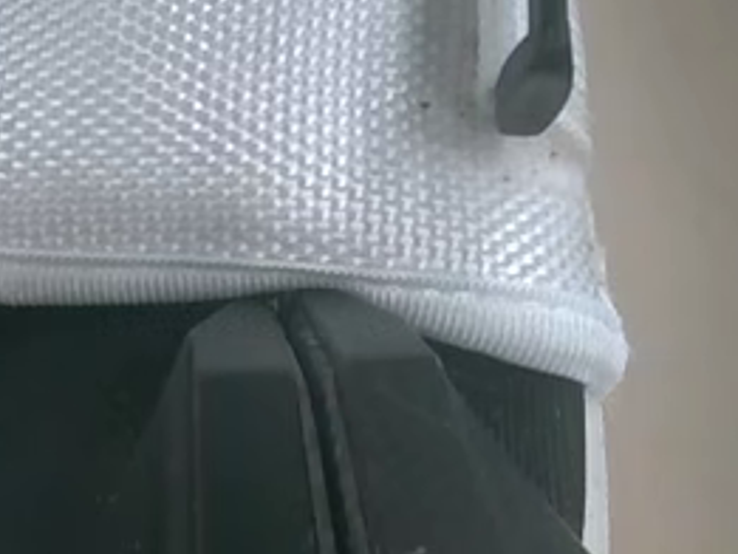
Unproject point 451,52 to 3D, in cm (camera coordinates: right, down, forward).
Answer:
(0.7, -2.0, 10.3)

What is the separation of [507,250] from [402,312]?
12 millimetres

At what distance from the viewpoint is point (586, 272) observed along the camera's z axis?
104mm

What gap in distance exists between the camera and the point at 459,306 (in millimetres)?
96

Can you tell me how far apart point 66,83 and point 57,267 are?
0.018 metres

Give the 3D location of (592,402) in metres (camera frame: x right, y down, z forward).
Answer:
(0.021, 0.012, 0.108)

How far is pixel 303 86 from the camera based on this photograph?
9.8 centimetres

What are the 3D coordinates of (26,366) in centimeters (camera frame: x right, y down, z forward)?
(-3.2, 0.8, 10.0)

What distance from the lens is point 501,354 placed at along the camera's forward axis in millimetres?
99

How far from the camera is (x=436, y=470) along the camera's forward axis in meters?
0.068

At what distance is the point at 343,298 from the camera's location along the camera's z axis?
88mm

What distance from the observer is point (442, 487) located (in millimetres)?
67

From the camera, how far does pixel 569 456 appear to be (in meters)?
0.103

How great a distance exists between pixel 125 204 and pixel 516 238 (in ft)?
0.112

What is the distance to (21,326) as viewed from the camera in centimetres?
10.1
